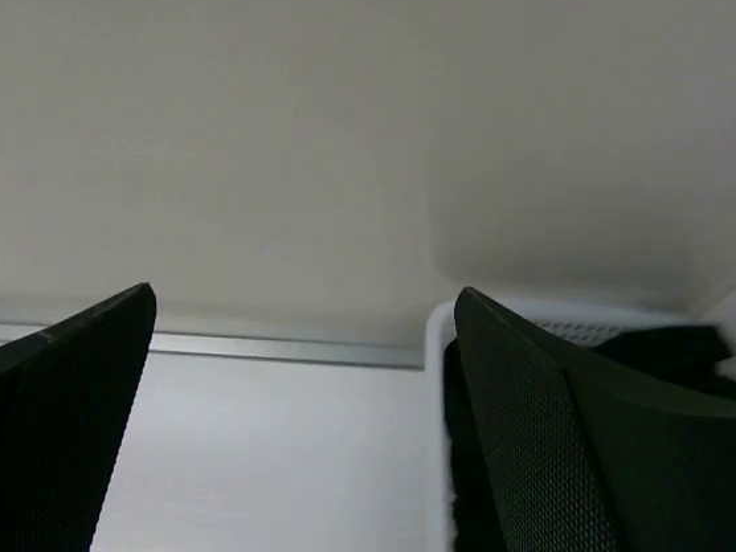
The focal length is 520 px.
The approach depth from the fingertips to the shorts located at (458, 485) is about 3.9 centimeters.
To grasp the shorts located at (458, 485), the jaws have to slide right.
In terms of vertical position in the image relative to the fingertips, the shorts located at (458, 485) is further down.
